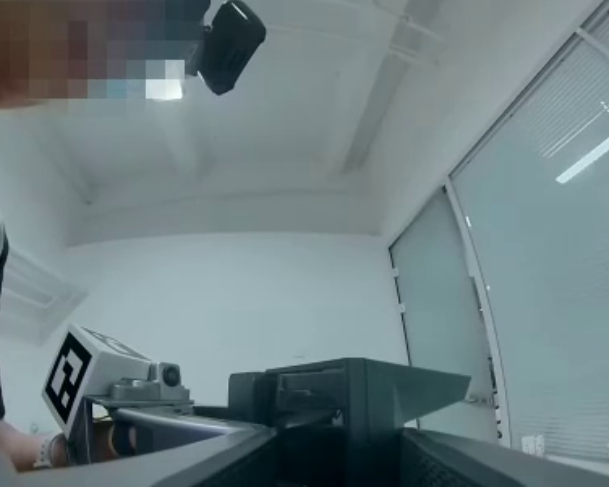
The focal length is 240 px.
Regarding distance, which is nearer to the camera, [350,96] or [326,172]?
[350,96]

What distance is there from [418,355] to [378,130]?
2259 millimetres

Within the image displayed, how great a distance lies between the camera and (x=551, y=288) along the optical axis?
0.709m

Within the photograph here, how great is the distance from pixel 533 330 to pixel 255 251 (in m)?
2.141

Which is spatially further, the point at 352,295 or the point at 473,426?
the point at 352,295

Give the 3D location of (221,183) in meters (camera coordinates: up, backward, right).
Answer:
(0.663, -2.683, -0.899)

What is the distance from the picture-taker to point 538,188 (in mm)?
818

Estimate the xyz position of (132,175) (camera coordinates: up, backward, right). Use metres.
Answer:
(0.890, -2.737, -2.056)

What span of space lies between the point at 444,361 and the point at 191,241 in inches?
94.85

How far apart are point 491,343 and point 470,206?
2.594 ft

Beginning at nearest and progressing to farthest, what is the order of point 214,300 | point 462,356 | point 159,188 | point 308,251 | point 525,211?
point 525,211
point 462,356
point 214,300
point 308,251
point 159,188

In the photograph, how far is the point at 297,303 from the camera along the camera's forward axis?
2.043 metres

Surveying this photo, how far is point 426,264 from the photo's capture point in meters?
1.693

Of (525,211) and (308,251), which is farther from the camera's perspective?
(308,251)

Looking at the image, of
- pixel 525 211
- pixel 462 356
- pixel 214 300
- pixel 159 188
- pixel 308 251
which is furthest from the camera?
pixel 159 188

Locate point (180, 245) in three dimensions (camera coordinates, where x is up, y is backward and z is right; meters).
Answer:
(0.019, -2.316, -1.199)

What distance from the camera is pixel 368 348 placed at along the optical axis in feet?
6.093

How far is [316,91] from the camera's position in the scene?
212.9 cm

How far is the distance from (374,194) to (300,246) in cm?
99.2

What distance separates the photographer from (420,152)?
1.752m

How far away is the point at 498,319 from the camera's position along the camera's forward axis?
966mm

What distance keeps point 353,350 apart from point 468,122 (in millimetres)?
1829

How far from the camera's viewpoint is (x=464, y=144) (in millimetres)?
1285
